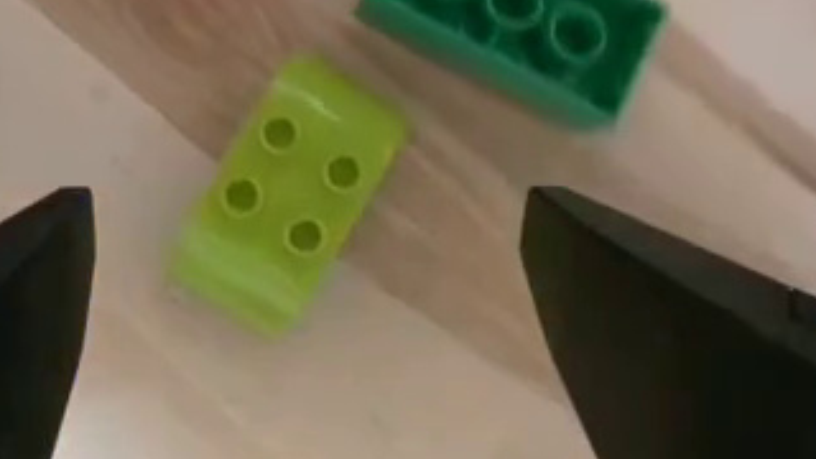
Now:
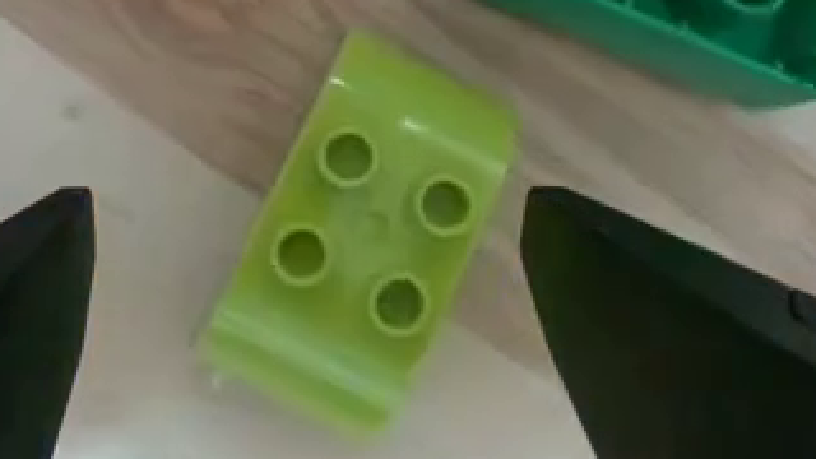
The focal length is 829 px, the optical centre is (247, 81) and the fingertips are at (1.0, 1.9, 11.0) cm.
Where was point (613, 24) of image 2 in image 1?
[476, 60]
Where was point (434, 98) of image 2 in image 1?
[345, 99]
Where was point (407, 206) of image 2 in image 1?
[318, 171]
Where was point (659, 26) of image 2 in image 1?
[508, 64]
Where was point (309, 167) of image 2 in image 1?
[253, 139]
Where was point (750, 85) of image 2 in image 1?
[568, 111]
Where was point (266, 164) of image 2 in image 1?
[225, 137]
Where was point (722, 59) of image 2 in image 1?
[549, 91]
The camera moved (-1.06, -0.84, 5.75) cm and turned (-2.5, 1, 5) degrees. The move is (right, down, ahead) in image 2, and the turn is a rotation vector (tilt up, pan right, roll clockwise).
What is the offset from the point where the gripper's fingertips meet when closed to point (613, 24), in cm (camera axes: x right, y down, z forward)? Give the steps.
Same point in image 1: (476, 60)
Lens distortion: small
Corrected for the turn = (476, 60) rotated by (2.5, -1, -5) degrees = (457, 5)
Parallax in x = 457 - 613 = -156 px
Pixels from centre = 457 - 247 = 210 px
Depth = (focal length × move right - pixels from centre × move ahead) / parallax = (829 × (-1.06) - 210 × 5.75) / (-156) = (-878.74 - 1207.5) / (-156) = -2086.24 / (-156) = 13.4 cm
Right of the camera = (x - centre x) × depth / focal length = (613 - 247) × 13.4 / 829 = 5.9 cm
Down from the camera = (y - centre y) × depth / focal length = (24 - 81) × 13.4 / 829 = -0.9 cm
From the fingertips = (right, down, depth) - fingertips = (5.9, -0.9, 13.4) - (1.0, 1.9, 11.0) = (4.9, -2.8, 2.4) cm
Between the fingers? no
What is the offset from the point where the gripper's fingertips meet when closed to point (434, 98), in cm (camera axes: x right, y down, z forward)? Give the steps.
Same point in image 1: (345, 99)
Lens distortion: small
Corrected for the turn = (345, 99) rotated by (2.5, -1, -5) degrees = (330, 55)
Parallax in x = 330 - 434 = -104 px
Pixels from centre = 330 - 247 = 83 px
Depth = (focal length × move right - pixels from centre × move ahead) / parallax = (829 × (-1.06) - 83 × 5.75) / (-104) = (-878.74 - 477.25) / (-104) = -1355.99 / (-104) = 13.0 cm
Right of the camera = (x - centre x) × depth / focal length = (434 - 247) × 13.0 / 829 = 2.9 cm
Down from the camera = (y - centre y) × depth / focal length = (98 - 81) × 13.0 / 829 = 0.3 cm
From the fingertips = (right, down, depth) - fingertips = (2.9, 0.3, 13.0) - (1.0, 1.9, 11.0) = (1.9, -1.6, 2.0) cm
Between the fingers? no
